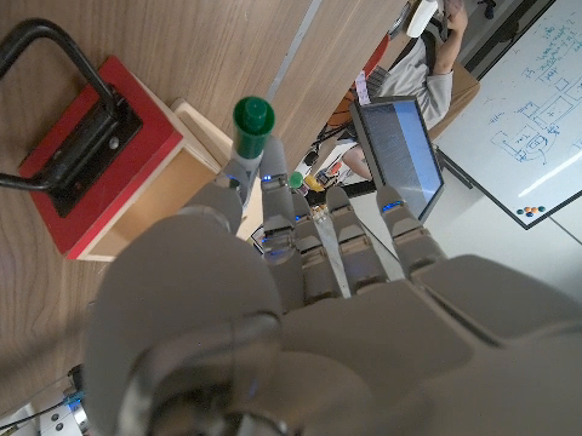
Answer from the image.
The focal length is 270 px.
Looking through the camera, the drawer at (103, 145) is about 0.173 m away.
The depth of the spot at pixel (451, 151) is 1.868 m.
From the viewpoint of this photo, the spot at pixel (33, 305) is 0.305 m away.
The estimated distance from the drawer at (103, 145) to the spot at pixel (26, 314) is 0.295 m.
